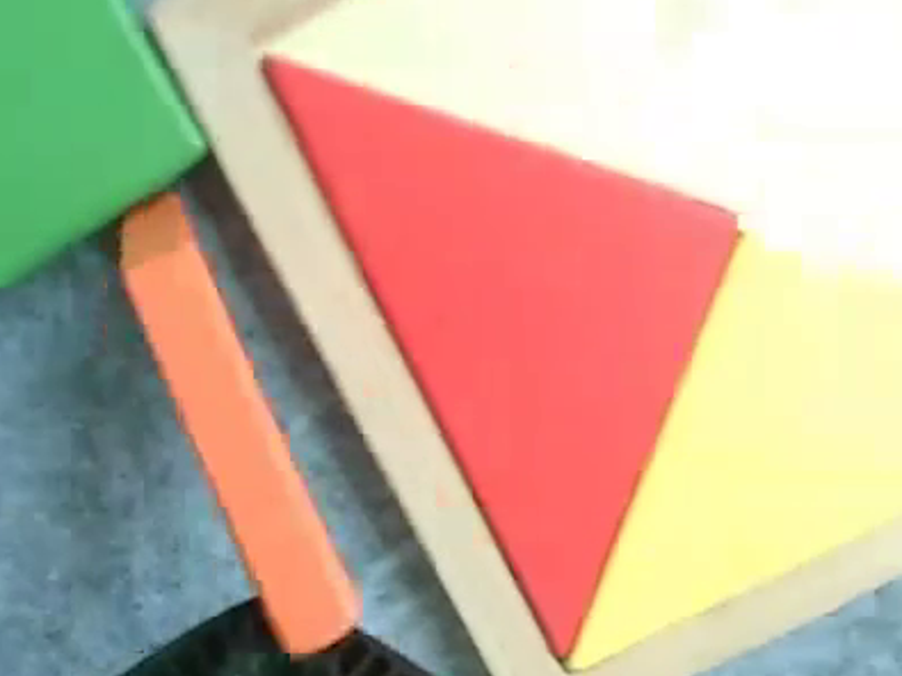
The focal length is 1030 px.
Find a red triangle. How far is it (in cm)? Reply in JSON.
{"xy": [542, 284], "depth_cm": 14.2}
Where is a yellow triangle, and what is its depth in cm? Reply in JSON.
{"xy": [846, 398], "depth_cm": 14.4}
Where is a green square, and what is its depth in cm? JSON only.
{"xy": [30, 101], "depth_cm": 13.4}
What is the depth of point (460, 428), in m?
0.146
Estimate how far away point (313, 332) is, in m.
0.143
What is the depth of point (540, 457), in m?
0.147
